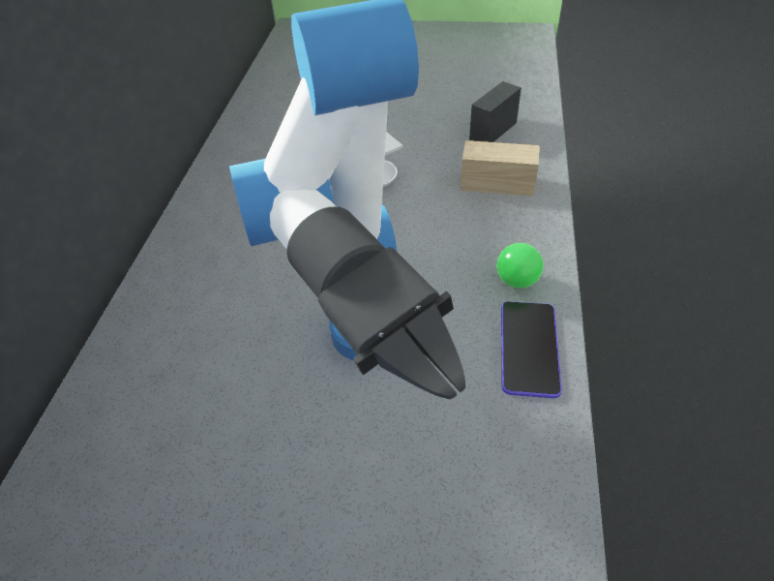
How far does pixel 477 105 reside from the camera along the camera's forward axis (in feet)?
3.61

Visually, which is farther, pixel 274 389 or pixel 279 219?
pixel 274 389

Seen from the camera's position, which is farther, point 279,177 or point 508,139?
point 508,139

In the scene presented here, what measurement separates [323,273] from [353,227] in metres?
0.05

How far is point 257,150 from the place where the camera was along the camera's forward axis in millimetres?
1168

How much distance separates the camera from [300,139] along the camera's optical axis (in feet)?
1.60

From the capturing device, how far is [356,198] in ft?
1.93

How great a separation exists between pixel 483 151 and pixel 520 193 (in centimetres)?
9.7

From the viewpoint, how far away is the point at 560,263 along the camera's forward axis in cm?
92.8

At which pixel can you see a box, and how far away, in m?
(494,112), 1.099 m

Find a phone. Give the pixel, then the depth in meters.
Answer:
(529,351), 0.809 meters

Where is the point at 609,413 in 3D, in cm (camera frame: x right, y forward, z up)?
(58.0, 156.3, -32.2)

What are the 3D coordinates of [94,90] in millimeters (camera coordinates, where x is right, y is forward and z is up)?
(-427, 874, 292)

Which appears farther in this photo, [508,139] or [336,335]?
[508,139]

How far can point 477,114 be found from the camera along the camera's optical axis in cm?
110.9

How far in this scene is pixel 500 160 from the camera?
1002mm

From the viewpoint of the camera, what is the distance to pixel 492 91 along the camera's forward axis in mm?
1129

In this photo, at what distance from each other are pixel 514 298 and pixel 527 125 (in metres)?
0.46

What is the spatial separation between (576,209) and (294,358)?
155.4cm
